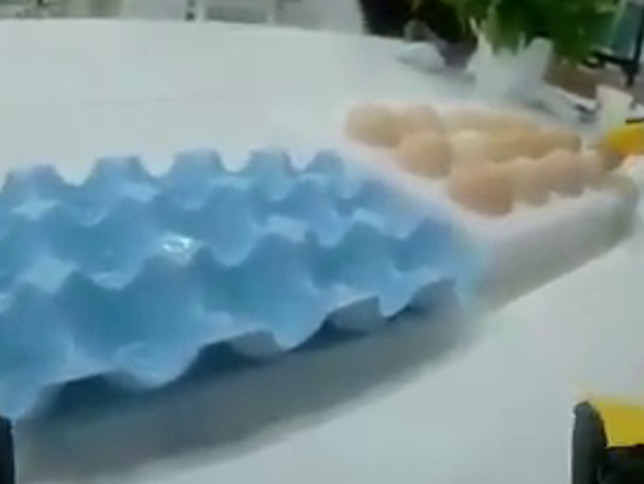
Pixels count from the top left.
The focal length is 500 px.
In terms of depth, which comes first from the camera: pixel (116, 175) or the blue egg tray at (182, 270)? Looks like the blue egg tray at (182, 270).
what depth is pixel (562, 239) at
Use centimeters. 31.2 centimeters.
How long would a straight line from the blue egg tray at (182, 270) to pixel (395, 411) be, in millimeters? Just about 97 millimeters.
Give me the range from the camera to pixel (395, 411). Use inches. That's 7.3 inches.
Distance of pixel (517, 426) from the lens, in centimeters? 18.6 centimeters, roughly.
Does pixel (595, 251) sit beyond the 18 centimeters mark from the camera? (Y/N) Y.
